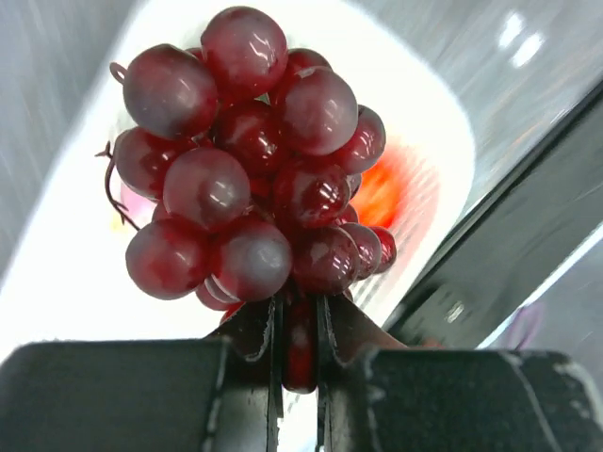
distance camera the surface at 96,111
Answer in a sentence. I'd estimate 0.221 m.
dist the surface at 325,150 to the surface at 462,245? Answer in a sentence. It's about 0.332 m.
Is the surface at 167,213 nearer to the point the photo was taken from than the surface at 365,87? Yep
Does the surface at 325,150 lie beyond 0.24 m of the camera? Nope
How far apart are the surface at 365,87 and the surface at 96,111 in real space, point to point? Tell me briefly. ~0.169 m
What margin of depth does the surface at 462,245 have over the surface at 320,203? Answer in a sentence. That's about 0.289 m.
